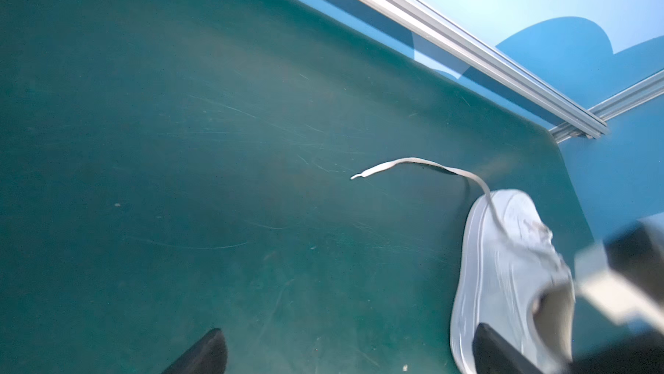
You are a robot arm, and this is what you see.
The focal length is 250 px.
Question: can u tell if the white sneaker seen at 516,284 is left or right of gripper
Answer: right

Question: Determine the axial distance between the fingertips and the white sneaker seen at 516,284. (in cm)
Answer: 15.8

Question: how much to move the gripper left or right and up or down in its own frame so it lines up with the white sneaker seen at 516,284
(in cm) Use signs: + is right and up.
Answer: [20.8, -13.8]

